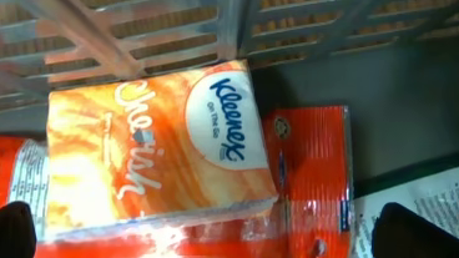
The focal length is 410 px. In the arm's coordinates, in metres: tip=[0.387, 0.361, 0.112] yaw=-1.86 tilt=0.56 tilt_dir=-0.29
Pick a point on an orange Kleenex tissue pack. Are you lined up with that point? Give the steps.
Orange Kleenex tissue pack: at (161, 151)
Spot straight below the gripper: (196, 201)
Gap right in the image ≈ -0.012 m
Gap up in the image ≈ 0.015 m
Image right, in the arm's axes = (cos(yaw), sin(yaw)) = (cos(-1.86), sin(-1.86)) = (-0.285, -0.958)
Image up, in the arm's axes = (-sin(yaw), cos(yaw)) = (0.958, -0.285)
Move = gap right × image right + gap up × image up = -0.012 × (-0.285, -0.958) + 0.015 × (0.958, -0.285) = (0.018, 0.007) m
Goal = tip + move = (0.387, 0.361) + (0.018, 0.007) = (0.405, 0.368) m
Length of the move = √(0.018² + 0.007²) = 0.019 m
Lined up (within 0.02 m)? 0.019 < 0.02, so yes
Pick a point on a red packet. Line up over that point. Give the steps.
Red packet: at (309, 221)
Spot straight below the gripper: (196, 201)
Gap right in the image ≈ 0.045 m
Gap up in the image ≈ -0.015 m
Image right, in the arm's axes = (cos(yaw), sin(yaw)) = (cos(-1.86), sin(-1.86)) = (-0.285, -0.958)
Image up, in the arm's axes = (-sin(yaw), cos(yaw)) = (0.958, -0.285)
Move = gap right × image right + gap up × image up = 0.045 × (-0.285, -0.958) + (-0.015) × (0.958, -0.285) = (-0.027, -0.039) m
Goal = tip + move = (0.387, 0.361) + (-0.027, -0.039) = (0.360, 0.322) m
Length of the move = √((-0.027)² + (-0.039)²) = 0.047 m
Lined up before the move (within 0.02 m)? 0.047 ≥ 0.02, so no
